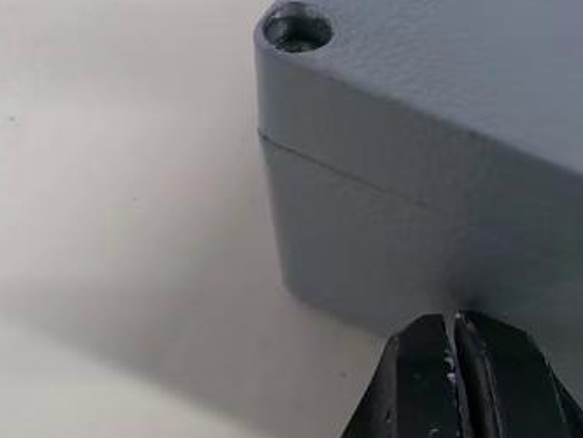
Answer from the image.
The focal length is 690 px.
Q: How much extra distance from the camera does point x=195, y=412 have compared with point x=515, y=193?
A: 3.5 centimetres
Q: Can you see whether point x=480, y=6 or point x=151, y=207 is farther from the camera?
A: point x=151, y=207
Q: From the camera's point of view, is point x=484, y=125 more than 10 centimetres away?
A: no
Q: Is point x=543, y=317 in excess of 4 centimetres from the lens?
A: yes
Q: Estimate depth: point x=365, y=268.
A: 9.4 centimetres
